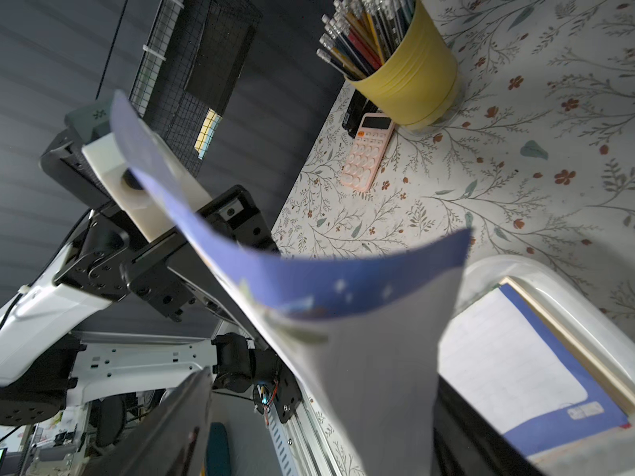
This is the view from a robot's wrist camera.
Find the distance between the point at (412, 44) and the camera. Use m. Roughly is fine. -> 0.30
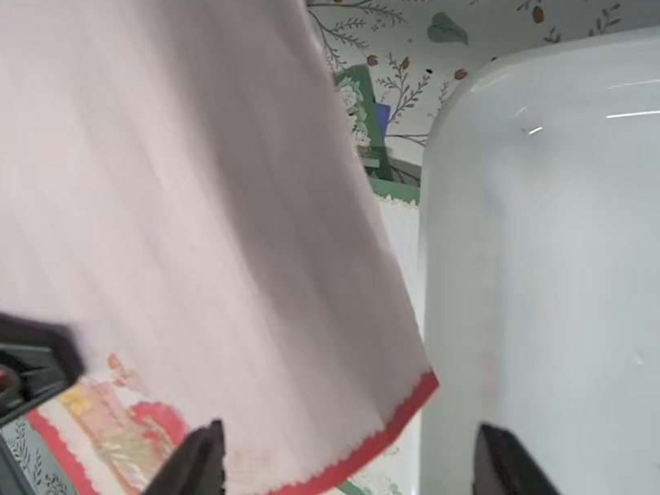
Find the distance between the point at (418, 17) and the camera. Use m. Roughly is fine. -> 0.34
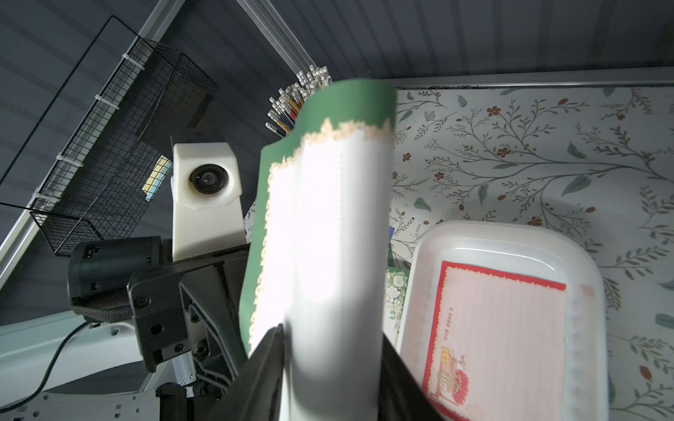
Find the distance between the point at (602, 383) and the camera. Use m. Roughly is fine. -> 0.22
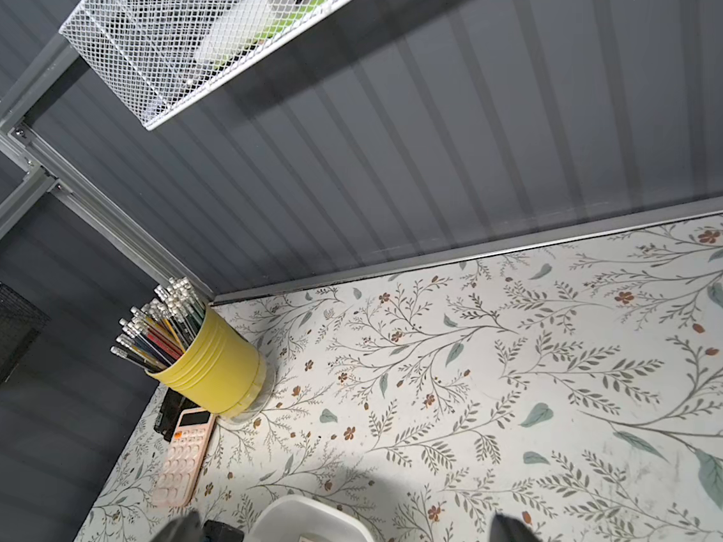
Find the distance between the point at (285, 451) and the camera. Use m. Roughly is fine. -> 0.55
